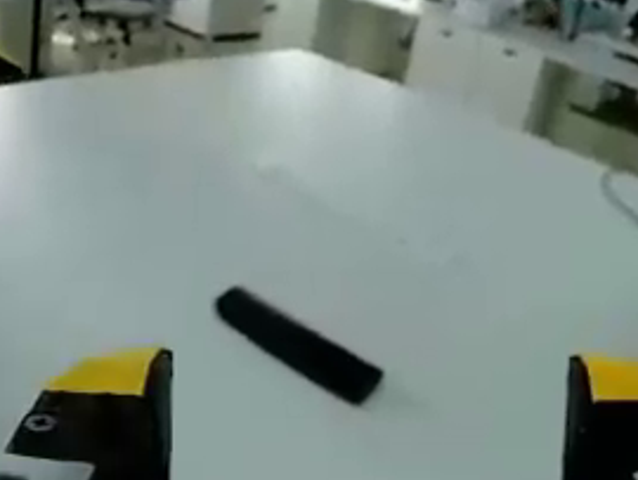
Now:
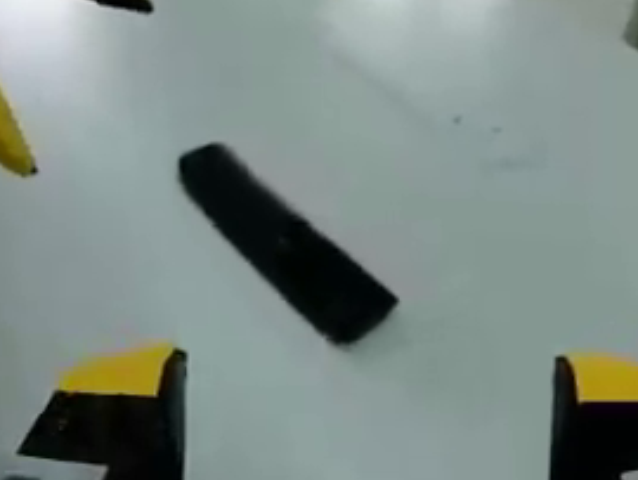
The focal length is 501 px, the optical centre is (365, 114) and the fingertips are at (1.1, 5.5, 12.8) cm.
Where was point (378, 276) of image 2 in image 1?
[360, 355]
